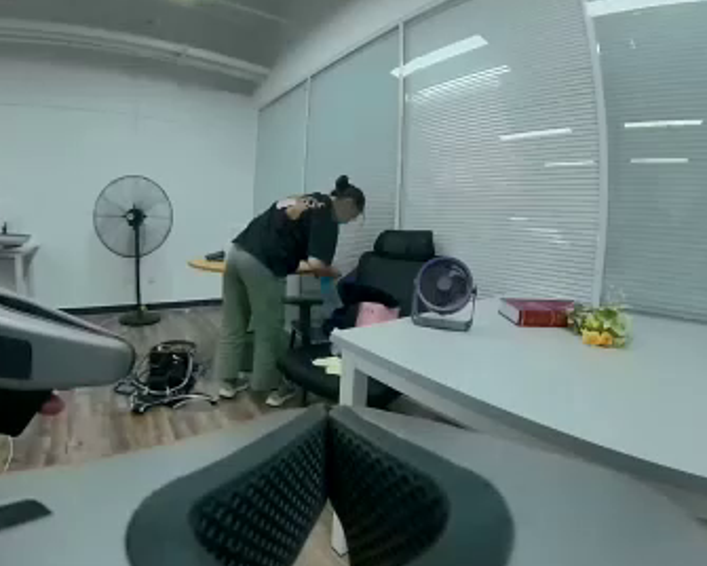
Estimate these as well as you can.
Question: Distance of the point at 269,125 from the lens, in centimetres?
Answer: 322.8 centimetres or so.

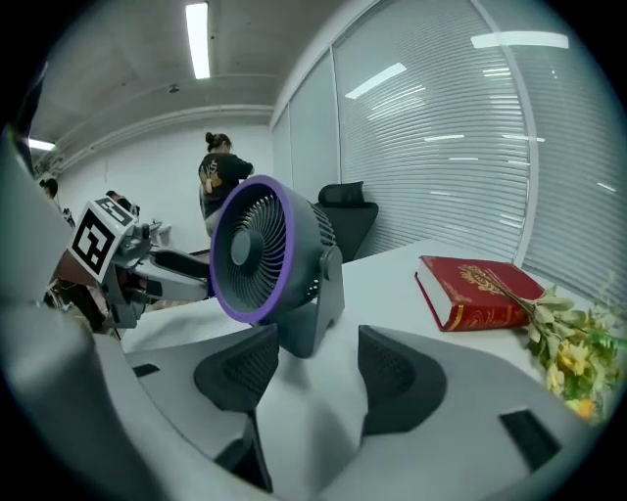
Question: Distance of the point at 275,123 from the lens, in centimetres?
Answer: 216.2 centimetres or so.

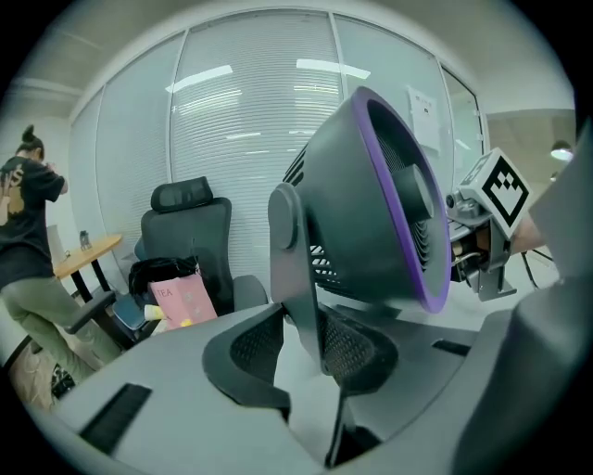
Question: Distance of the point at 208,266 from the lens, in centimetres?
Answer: 60.8 centimetres or so.

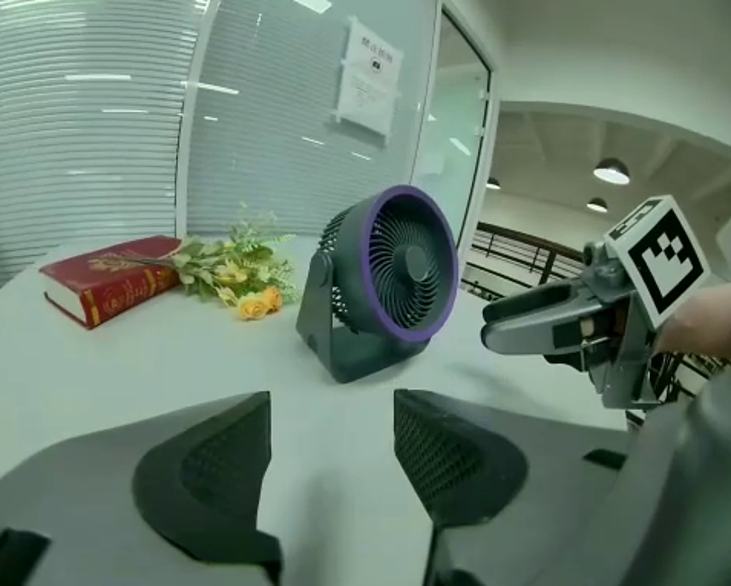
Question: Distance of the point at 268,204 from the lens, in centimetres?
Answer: 77.7 centimetres or so.

